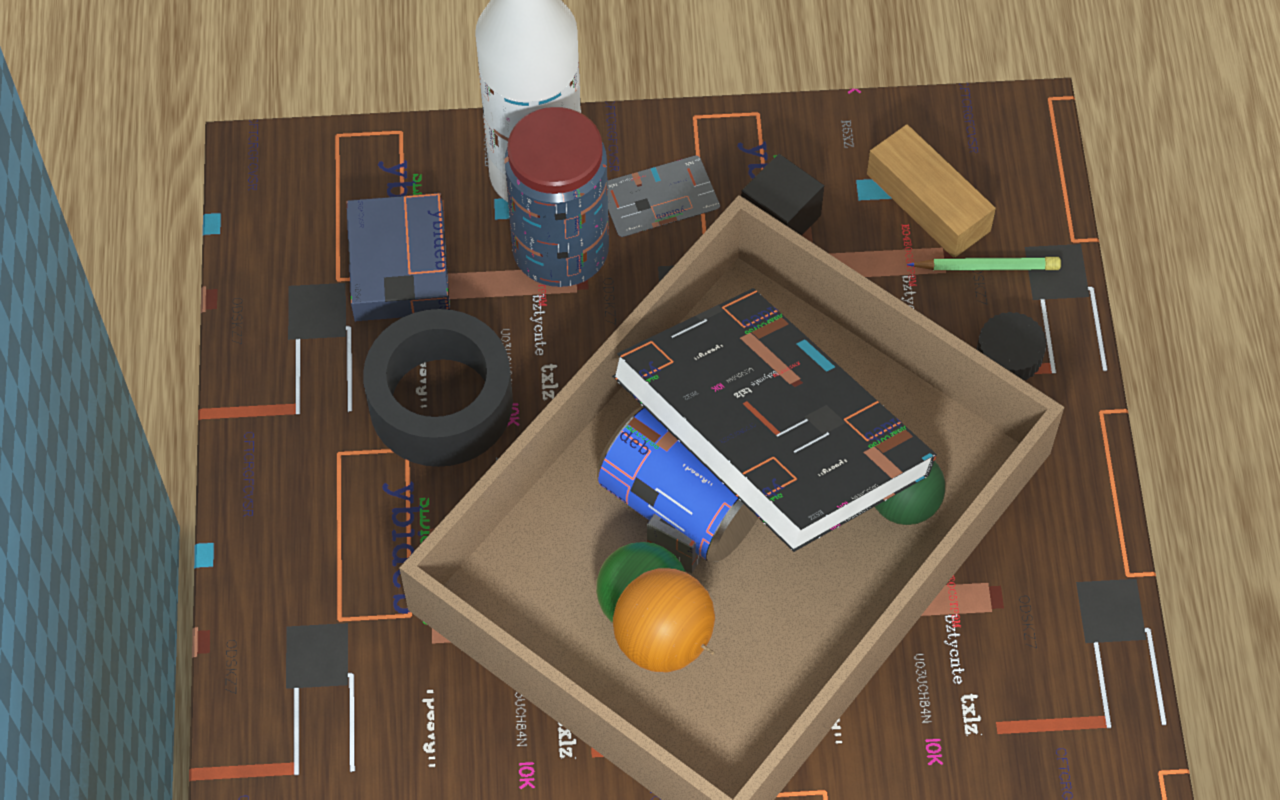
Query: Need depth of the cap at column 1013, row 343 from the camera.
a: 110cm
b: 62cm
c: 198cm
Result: c: 198cm
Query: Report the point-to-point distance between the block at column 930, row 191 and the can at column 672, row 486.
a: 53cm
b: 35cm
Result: b: 35cm
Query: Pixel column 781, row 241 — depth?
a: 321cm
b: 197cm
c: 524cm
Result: b: 197cm
